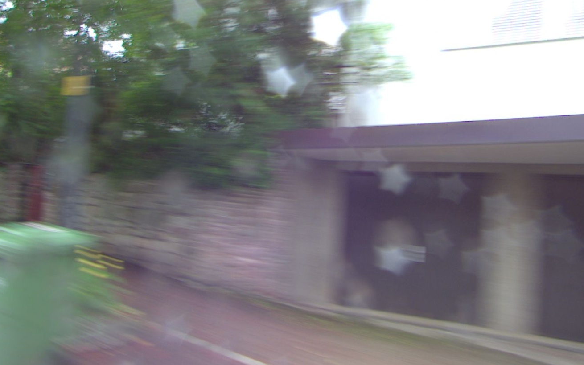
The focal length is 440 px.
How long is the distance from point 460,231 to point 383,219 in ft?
4.05

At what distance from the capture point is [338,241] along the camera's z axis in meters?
7.89

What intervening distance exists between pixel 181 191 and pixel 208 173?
781 millimetres

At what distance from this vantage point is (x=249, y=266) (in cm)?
720

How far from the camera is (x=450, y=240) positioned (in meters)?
7.12

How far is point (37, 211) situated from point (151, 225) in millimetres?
4578

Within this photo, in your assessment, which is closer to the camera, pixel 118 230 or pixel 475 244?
pixel 475 244

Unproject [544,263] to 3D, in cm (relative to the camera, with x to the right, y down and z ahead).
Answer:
(370, 115, 656)

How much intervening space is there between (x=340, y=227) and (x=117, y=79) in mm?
5010

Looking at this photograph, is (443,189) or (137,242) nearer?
(443,189)

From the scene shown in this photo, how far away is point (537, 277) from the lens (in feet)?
21.7

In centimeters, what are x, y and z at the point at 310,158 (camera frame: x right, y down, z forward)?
(31, -40, 793)

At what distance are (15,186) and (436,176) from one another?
9.84 meters

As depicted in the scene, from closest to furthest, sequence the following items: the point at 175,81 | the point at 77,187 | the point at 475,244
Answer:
the point at 77,187
the point at 175,81
the point at 475,244

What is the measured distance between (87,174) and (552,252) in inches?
334

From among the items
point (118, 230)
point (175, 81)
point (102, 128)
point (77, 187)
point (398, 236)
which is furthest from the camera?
point (102, 128)

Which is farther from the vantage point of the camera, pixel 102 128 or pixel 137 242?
pixel 102 128

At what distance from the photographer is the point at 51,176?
9567 millimetres

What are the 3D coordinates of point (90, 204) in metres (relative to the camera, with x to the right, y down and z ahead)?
(-4.11, 0.43, 8.81)

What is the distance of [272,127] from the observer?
7.46 metres

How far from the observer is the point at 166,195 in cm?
758

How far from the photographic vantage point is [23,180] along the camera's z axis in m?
10.6

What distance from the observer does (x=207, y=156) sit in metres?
7.10
